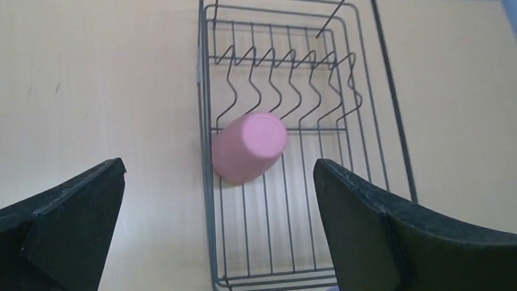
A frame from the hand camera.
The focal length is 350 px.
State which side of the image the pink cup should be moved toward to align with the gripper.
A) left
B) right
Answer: A
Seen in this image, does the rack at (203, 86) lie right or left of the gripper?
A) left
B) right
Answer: A
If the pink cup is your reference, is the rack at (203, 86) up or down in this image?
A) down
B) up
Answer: B
